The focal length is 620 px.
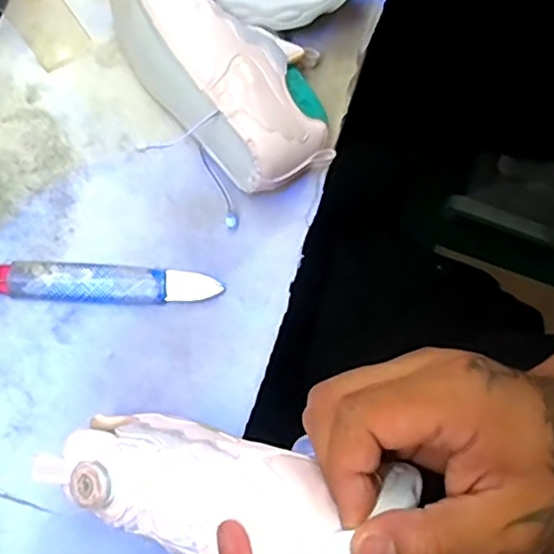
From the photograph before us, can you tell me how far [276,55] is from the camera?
45.3 cm

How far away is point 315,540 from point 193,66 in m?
0.314

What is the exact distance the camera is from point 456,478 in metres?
0.255

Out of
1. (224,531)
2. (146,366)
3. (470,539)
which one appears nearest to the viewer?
(470,539)

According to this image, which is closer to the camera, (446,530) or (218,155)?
(446,530)

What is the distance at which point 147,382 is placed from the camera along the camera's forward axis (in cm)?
44.1

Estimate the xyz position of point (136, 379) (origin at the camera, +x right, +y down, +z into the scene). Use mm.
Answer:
(-102, 74, 441)

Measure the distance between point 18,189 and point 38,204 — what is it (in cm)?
2.0

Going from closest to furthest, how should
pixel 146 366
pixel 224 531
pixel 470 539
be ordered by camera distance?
1. pixel 470 539
2. pixel 224 531
3. pixel 146 366

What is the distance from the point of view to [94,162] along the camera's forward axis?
1.563 feet

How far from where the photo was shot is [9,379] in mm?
435

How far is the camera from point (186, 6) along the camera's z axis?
0.430 meters

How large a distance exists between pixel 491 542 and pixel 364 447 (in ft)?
0.187

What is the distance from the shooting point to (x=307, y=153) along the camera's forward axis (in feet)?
1.443

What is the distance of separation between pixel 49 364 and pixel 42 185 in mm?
139

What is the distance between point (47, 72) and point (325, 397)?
1.223ft

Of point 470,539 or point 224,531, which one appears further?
point 224,531

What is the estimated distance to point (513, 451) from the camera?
9.51 inches

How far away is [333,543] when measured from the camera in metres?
0.247

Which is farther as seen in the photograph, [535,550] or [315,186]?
[315,186]

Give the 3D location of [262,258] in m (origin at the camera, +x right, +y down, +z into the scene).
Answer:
(-0.012, -0.014, 0.470)

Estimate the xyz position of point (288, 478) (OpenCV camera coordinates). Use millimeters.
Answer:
(5, 88, 273)

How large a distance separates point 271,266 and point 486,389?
0.244m
